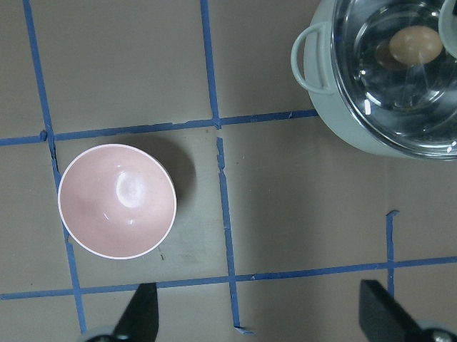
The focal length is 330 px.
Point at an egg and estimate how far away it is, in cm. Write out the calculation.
Pixel: (415, 45)
Opposite edges: (415, 26), (415, 65)
Size in pixels = 65 - 26 = 39 px
Physical size ≈ 4.3 cm
Distance = focal length · physical size / size in pixels = 330 · 4.3 / 39 = 36.4 cm
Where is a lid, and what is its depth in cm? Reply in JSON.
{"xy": [395, 71], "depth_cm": 40.4}
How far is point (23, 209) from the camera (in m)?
0.488
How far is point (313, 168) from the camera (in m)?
0.475
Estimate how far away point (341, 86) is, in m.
0.330
